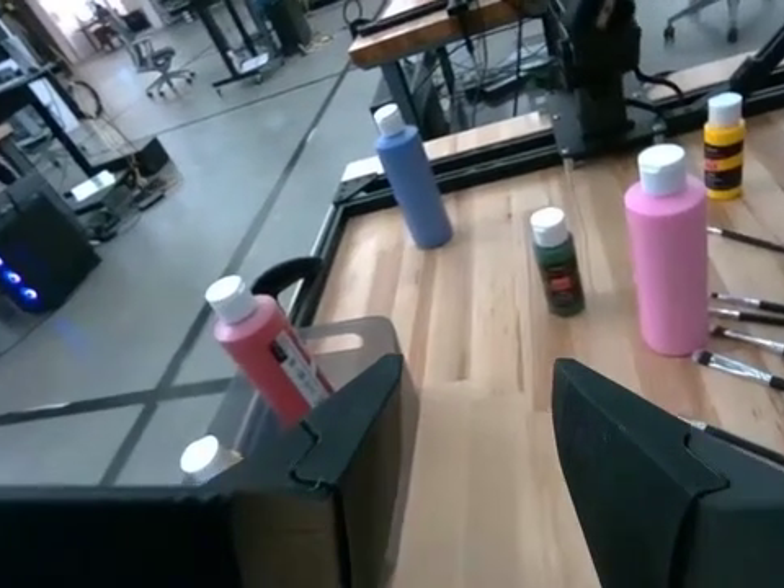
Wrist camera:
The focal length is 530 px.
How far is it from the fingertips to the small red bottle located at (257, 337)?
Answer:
My estimate: 30.7 cm.
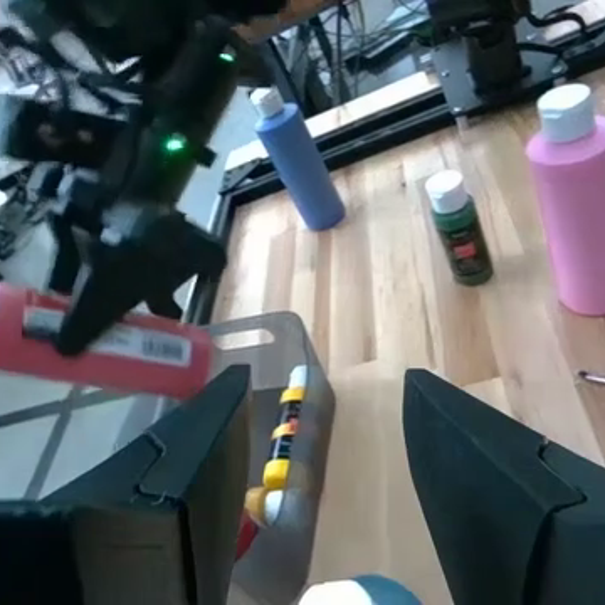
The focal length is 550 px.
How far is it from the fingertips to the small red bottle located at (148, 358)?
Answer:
My estimate: 24.5 cm.
